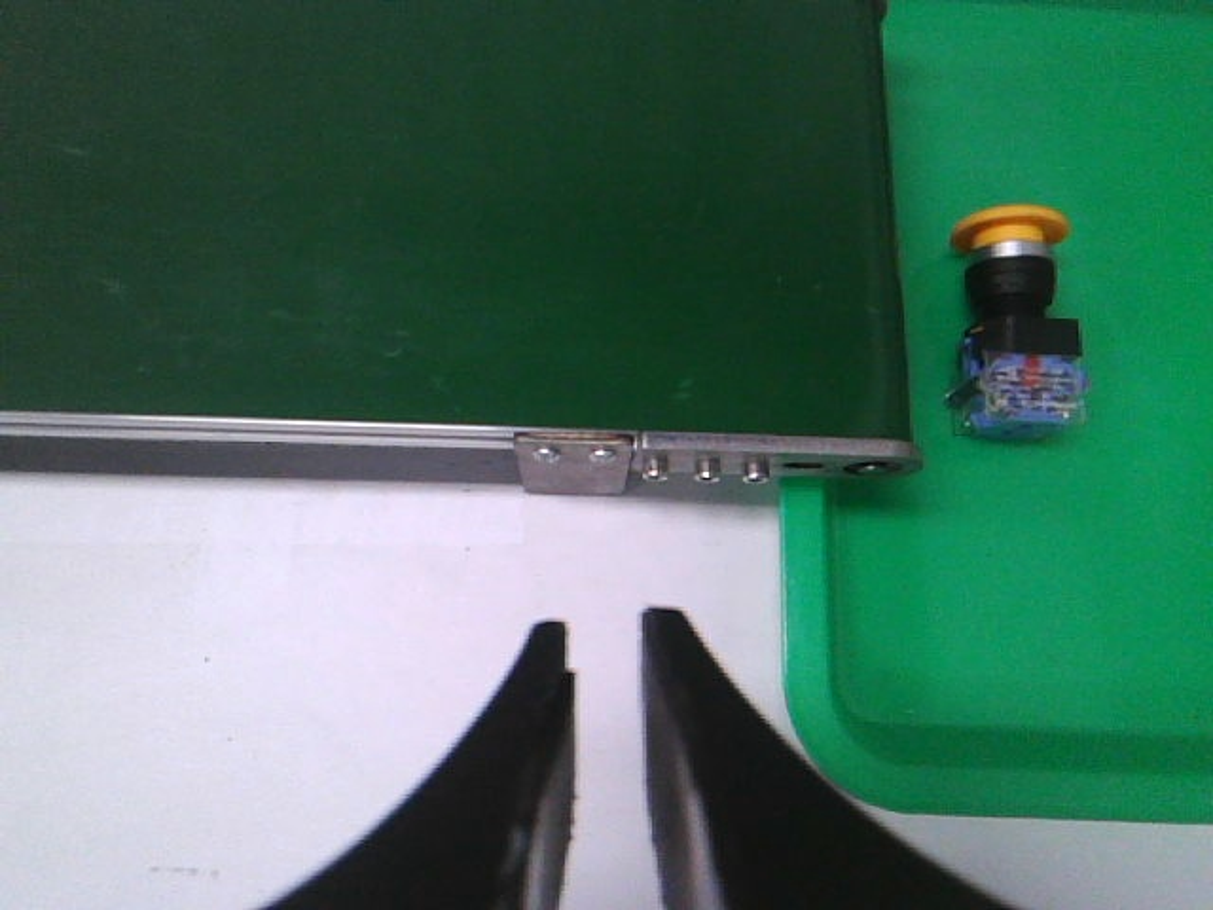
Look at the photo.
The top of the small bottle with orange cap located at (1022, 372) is 0.033 m above the table.
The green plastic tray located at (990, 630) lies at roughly 0.309 m from the camera.
